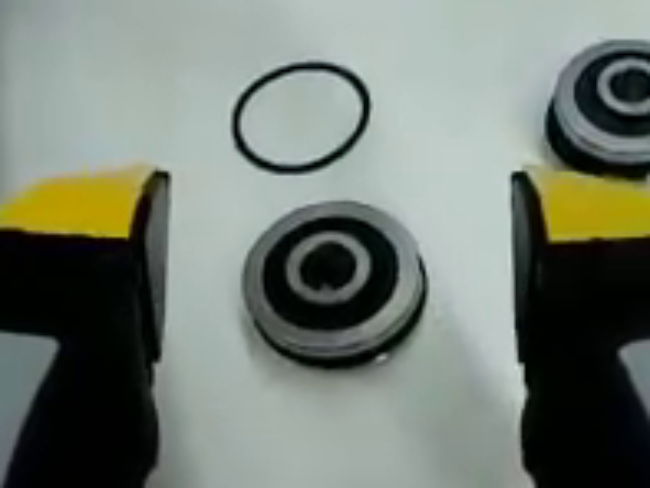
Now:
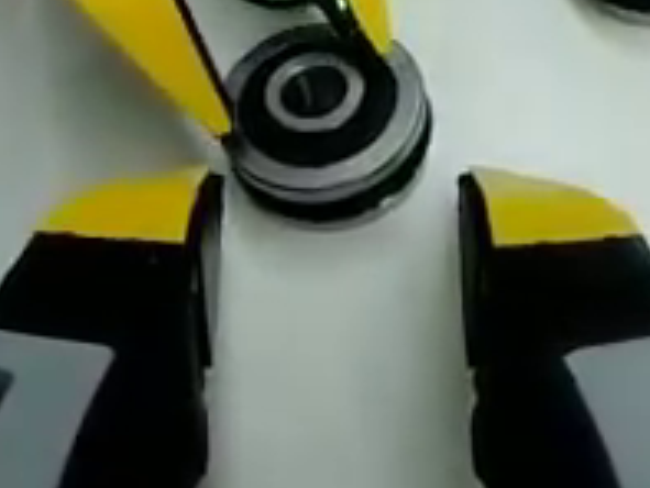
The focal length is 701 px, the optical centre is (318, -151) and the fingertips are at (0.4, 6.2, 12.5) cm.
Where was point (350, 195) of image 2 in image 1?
[358, 352]
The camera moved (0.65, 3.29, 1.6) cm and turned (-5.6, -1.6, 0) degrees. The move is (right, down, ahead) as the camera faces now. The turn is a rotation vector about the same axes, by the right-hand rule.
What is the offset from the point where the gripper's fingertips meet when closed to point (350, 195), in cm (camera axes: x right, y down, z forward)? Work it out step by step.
Same point in image 1: (358, 352)
Lens distortion: too large to triangulate
Depth by eye ~ 11.5 cm
Right of the camera ~ 0.6 cm
Down from the camera ~ 6.2 cm
Offset = (right, down, depth) - fingertips = (0.6, 6.2, 11.5) - (0.4, 6.2, 12.5) = (0.2, 0.0, -1.0) cm
Would the fingertips close on that exact spot? yes
